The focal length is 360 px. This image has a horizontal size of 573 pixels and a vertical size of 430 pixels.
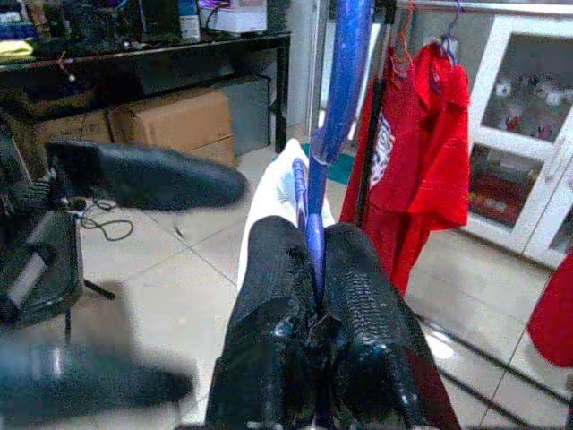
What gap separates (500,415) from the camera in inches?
35.63

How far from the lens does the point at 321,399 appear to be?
2.54 inches

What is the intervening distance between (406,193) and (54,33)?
1487 mm

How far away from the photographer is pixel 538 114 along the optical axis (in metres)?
1.17

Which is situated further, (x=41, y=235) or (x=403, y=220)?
(x=403, y=220)

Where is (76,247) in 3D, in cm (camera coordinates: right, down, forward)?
(-53.4, 9.0, 90.2)

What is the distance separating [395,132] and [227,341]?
0.80m

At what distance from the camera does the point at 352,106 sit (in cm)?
6.3

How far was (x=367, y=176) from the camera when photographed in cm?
98.3

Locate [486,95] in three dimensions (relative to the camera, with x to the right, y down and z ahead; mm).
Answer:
(695, -409, 1252)

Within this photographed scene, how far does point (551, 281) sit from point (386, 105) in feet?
1.87

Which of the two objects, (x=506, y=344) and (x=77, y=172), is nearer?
(x=77, y=172)

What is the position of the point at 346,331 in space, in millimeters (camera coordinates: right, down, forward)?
(10, 20, 61)

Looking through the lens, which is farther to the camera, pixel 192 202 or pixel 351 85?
pixel 192 202

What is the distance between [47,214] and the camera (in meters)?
0.16

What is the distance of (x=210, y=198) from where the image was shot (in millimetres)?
152

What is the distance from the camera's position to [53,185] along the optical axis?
0.530 ft

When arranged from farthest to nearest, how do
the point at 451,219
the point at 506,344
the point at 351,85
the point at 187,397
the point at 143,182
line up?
the point at 506,344
the point at 451,219
the point at 143,182
the point at 187,397
the point at 351,85

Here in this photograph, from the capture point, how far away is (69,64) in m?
1.19

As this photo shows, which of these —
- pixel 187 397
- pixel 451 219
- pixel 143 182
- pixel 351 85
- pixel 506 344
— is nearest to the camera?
pixel 351 85

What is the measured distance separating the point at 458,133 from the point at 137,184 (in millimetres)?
679

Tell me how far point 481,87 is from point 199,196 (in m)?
1.38

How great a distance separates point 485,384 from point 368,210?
561 mm
